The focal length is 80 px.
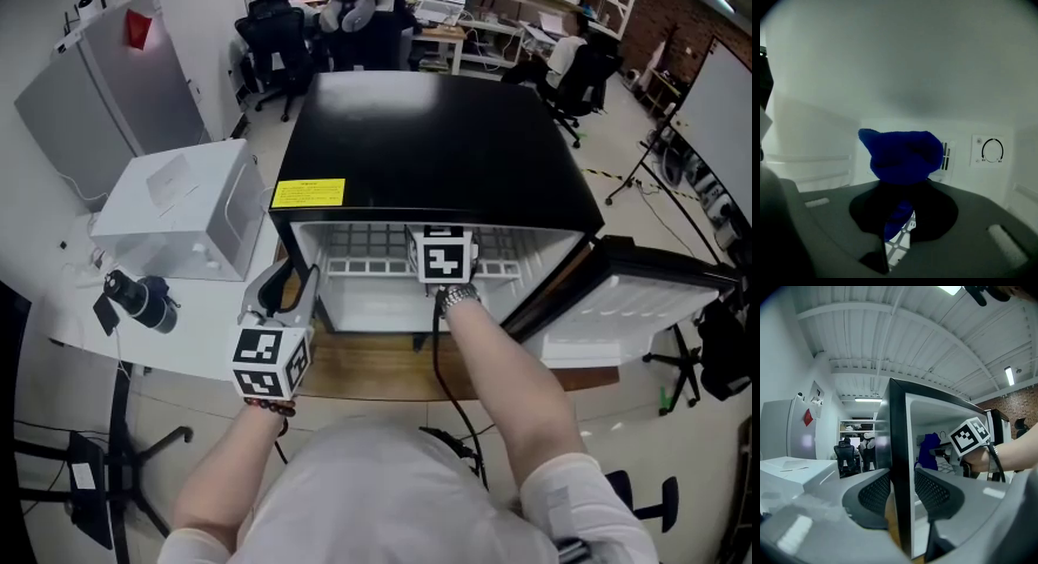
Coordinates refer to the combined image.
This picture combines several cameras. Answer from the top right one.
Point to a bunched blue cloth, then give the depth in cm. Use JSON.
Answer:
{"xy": [903, 154], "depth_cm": 7.6}

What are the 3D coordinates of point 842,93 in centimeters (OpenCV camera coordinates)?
(-7.1, -5.6, 8.4)

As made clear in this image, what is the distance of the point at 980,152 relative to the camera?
97 mm

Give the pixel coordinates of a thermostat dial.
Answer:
(992, 150)

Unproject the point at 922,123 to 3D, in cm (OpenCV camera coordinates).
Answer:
(4.1, -2.9, 14.2)

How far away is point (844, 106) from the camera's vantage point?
0.123m

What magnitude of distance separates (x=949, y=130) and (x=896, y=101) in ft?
0.316

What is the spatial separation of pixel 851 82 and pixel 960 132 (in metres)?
0.162

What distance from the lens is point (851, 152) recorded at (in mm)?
199

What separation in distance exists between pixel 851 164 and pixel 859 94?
181 millimetres

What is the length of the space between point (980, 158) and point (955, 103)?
10.2 centimetres

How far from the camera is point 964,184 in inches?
4.03

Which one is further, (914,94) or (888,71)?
(914,94)

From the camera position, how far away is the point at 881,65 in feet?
0.151

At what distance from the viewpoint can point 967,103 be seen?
0.068m

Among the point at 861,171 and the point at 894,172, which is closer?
the point at 894,172

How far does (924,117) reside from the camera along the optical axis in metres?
0.131

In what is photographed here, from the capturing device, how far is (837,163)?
0.166m

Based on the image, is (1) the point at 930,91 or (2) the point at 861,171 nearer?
(1) the point at 930,91
